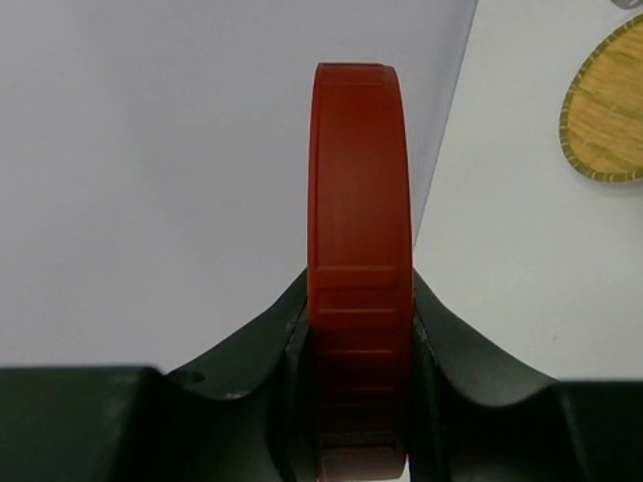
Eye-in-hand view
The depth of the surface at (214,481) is 2.2 in.
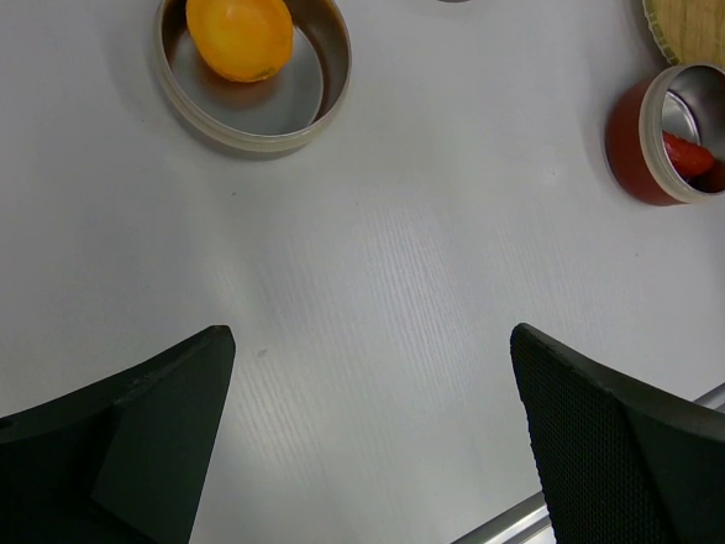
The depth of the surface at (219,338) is 5.4 in.
